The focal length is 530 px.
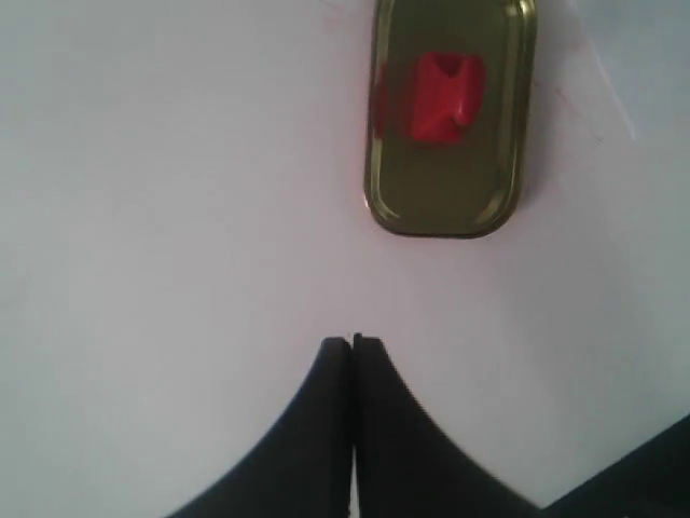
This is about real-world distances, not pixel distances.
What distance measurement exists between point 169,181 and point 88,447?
0.14 meters

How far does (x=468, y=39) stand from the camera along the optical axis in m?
0.28

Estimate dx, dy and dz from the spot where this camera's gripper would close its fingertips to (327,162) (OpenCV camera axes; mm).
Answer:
(-10, -69, 153)

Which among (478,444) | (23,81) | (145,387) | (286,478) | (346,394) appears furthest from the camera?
(478,444)

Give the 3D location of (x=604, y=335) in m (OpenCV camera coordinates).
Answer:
(0.152, 0.058, 0.312)

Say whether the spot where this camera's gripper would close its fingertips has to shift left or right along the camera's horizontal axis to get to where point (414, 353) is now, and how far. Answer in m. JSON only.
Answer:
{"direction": "right", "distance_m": 0.038}

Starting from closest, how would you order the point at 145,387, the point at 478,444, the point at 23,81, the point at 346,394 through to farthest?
the point at 346,394 → the point at 23,81 → the point at 145,387 → the point at 478,444

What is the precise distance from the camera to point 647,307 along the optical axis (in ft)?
1.03

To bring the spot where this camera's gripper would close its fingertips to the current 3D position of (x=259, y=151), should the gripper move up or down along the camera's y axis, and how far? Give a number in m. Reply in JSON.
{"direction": "up", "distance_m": 0.074}

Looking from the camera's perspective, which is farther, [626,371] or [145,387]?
[626,371]

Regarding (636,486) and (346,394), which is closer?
(346,394)

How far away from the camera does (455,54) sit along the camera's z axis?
0.902ft

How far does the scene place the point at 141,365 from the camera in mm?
266

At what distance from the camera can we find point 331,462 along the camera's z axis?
0.233 feet

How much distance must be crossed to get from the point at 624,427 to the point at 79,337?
0.31m

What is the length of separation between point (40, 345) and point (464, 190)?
8.86 inches

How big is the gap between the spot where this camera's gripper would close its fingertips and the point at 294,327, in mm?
163

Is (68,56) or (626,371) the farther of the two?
(626,371)

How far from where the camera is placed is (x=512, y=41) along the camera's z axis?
27.8cm

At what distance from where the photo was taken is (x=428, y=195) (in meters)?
0.28

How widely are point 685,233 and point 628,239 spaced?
1.49 inches

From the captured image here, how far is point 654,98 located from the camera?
300 mm

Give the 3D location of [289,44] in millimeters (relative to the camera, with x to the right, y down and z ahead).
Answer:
(-26, -94, 263)

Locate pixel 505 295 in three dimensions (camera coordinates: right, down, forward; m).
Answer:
(0.091, 0.034, 0.299)

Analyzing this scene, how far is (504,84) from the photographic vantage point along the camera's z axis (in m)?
0.28

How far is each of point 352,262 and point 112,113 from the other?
0.14m

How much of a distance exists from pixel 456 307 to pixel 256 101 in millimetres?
153
